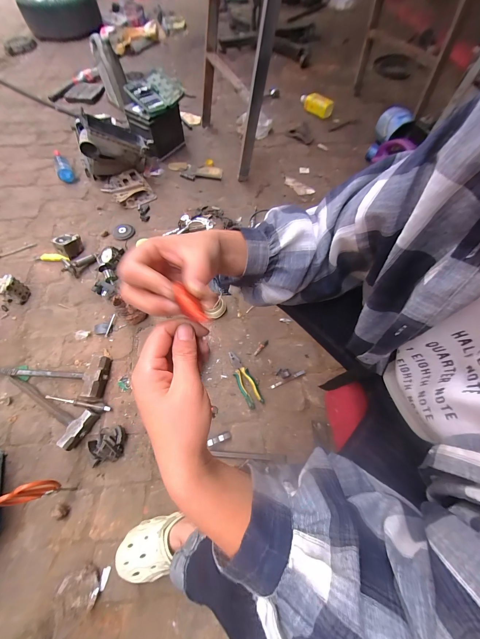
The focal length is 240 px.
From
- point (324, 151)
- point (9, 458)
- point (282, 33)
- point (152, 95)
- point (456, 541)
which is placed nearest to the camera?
point (456, 541)

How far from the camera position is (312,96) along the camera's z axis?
1297 millimetres

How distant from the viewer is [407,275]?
279 mm

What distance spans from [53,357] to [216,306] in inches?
21.99

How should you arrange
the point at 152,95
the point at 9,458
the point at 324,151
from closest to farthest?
the point at 9,458, the point at 152,95, the point at 324,151

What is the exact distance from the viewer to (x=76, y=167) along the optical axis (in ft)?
3.688

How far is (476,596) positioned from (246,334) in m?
0.718

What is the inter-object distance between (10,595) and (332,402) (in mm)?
881

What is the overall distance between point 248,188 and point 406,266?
103.0 cm

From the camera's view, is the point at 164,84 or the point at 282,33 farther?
the point at 282,33

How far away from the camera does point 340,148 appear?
1.278 metres

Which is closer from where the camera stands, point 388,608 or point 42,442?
point 388,608

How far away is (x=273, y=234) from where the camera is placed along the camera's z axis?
1.065 ft

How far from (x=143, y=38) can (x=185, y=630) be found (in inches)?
92.32

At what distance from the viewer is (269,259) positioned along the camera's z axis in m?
0.334

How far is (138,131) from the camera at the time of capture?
102.2 cm

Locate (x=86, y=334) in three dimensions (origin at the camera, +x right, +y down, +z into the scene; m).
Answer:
(-0.521, 0.053, 0.818)

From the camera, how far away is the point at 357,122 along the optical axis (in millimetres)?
1441

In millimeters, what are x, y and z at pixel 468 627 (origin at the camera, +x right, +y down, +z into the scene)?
(142, 191, 149)

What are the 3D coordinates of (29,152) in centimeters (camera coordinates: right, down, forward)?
(-98.6, -78.1, 112.9)

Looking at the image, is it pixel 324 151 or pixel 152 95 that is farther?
pixel 324 151

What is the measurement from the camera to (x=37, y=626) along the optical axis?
1.698 feet

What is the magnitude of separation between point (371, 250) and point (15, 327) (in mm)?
1065
